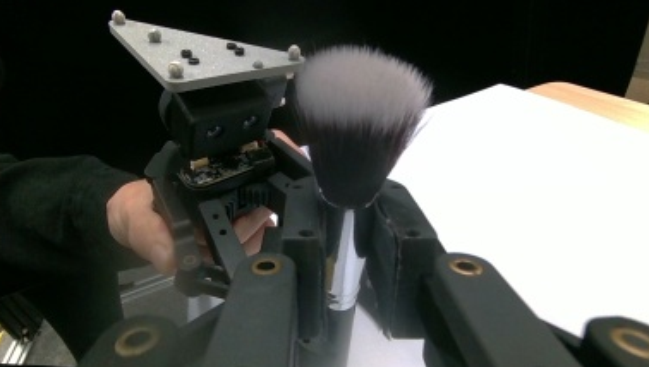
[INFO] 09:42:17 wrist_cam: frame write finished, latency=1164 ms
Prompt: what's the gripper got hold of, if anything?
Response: a soft-bristled brush

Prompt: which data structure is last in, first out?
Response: a stack

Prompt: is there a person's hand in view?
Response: yes, on the left

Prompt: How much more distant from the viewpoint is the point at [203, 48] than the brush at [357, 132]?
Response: About 10.3 centimetres.

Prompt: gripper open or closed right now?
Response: closed on an object

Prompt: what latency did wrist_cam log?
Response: 1164 ms

